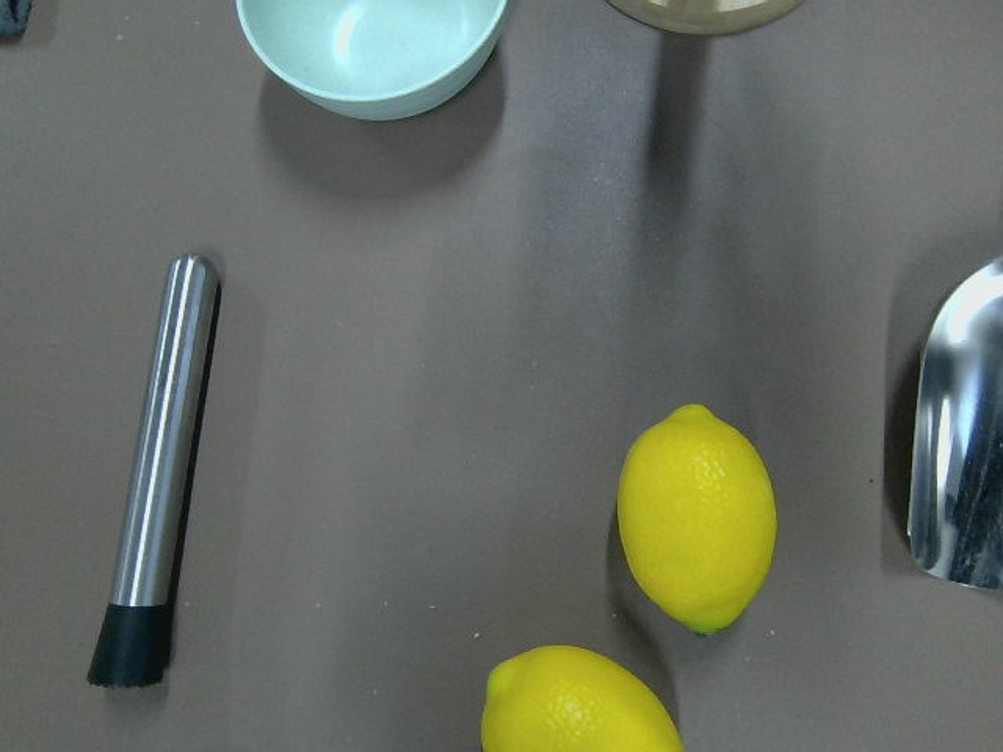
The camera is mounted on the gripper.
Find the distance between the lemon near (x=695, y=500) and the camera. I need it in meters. 0.282 m
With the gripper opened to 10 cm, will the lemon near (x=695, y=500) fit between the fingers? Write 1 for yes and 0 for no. 1
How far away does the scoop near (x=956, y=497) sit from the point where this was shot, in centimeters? 32.2 cm
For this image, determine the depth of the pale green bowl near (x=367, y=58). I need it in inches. 15.5 in
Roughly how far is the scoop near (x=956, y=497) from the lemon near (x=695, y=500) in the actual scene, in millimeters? 134 mm
